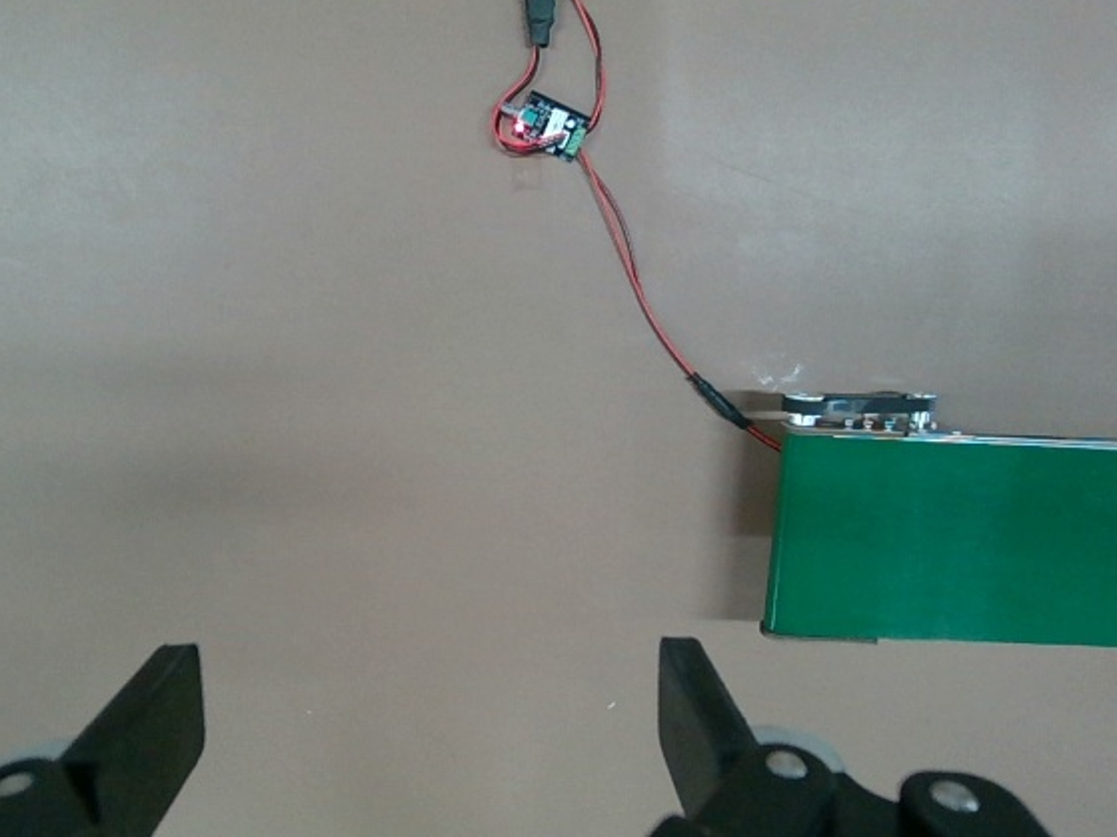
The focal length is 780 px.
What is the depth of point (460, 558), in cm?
62.2
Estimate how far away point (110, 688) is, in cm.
63.4
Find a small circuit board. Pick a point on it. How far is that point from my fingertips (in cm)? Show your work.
Where the fingertips would meet: pixel (435, 658), depth ~ 16.4 cm
Small circuit board: pixel (546, 122), depth ~ 56.3 cm
Ahead = object depth - fingertip depth = 56.3 - 16.4 = 39.9 cm
Right of the fingertips ~ 5.6 cm
Down from the fingertips ~ -24.0 cm
Distance = sqrt(ahead**2 + right**2 + down**2) = sqrt(39.9**2 + 5.6**2 + (-24.0)**2) = 46.9 cm
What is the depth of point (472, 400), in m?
0.603
